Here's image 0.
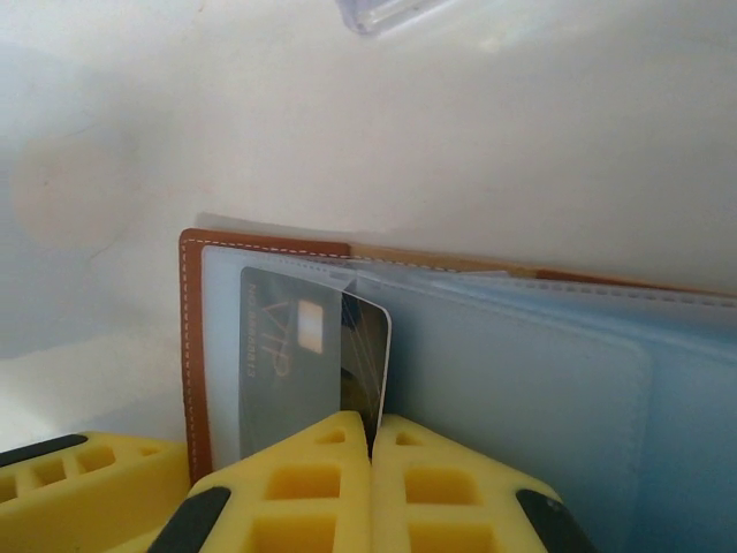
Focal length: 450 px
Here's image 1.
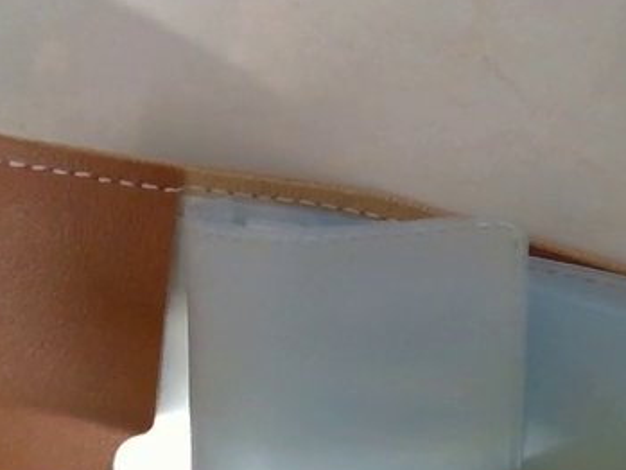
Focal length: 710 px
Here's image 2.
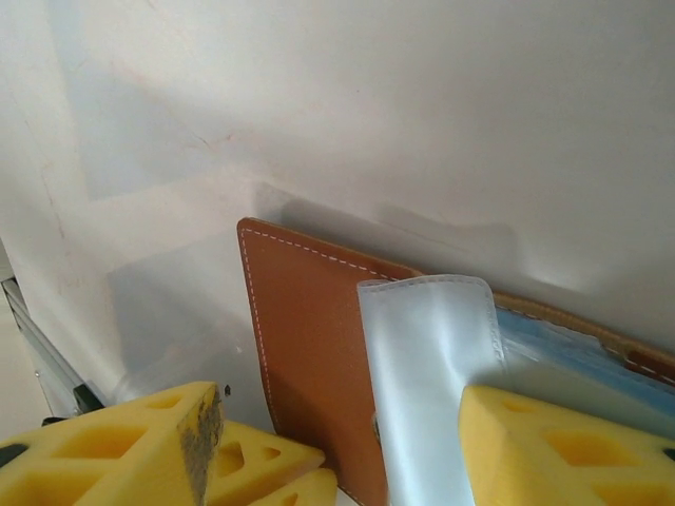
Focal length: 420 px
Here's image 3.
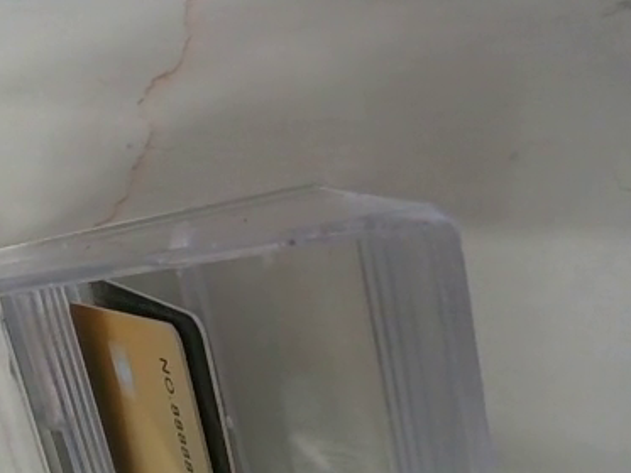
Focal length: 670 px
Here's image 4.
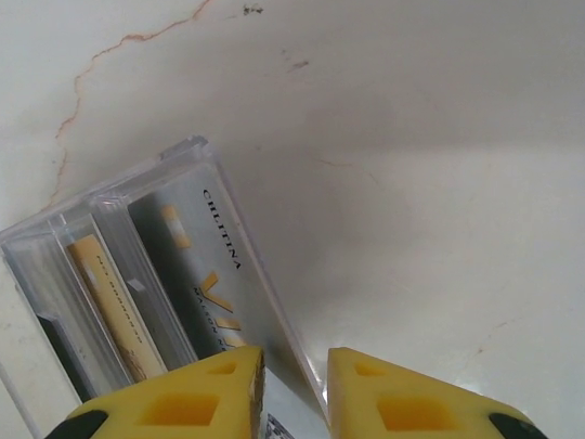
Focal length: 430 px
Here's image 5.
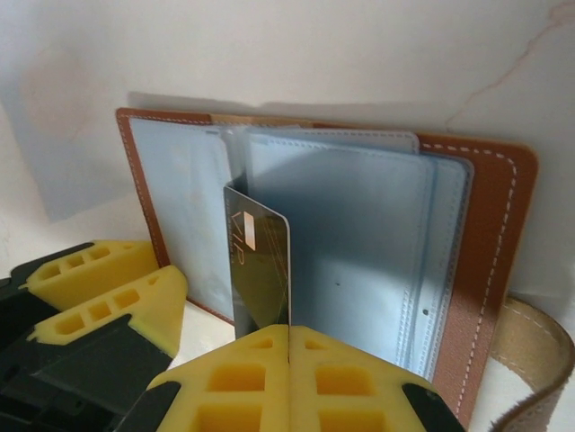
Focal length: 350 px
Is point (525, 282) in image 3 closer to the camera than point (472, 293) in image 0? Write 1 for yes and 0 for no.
0

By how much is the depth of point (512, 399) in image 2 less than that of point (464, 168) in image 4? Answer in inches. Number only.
2.4

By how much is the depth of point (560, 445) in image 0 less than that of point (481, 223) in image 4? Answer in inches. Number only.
2.8

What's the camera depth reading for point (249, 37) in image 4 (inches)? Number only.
5.5

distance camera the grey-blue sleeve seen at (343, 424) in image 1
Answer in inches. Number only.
3.5

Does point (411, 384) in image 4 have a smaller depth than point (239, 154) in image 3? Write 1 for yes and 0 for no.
1

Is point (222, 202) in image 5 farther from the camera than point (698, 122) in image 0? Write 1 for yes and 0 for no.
1

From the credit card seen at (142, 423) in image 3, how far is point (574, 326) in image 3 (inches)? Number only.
3.3

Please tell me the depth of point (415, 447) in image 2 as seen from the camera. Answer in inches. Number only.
4.0

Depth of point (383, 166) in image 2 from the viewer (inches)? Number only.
3.8

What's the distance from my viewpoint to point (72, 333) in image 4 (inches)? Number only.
6.3

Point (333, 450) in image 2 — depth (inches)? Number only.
5.6

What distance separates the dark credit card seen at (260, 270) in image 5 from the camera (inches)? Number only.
4.5

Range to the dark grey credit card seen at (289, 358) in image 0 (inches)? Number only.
4.4

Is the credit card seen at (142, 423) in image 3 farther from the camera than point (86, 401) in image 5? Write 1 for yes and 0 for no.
0

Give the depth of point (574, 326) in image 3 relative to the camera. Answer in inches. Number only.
5.3

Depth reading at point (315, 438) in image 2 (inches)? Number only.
5.8

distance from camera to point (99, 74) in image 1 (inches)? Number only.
4.5

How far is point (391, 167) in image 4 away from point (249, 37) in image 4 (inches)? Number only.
2.5

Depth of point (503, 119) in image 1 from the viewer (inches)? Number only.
3.4

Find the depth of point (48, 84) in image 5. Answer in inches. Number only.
8.1

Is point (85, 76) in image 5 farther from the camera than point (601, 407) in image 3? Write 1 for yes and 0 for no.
1

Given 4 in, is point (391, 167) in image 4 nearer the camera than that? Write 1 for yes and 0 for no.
0

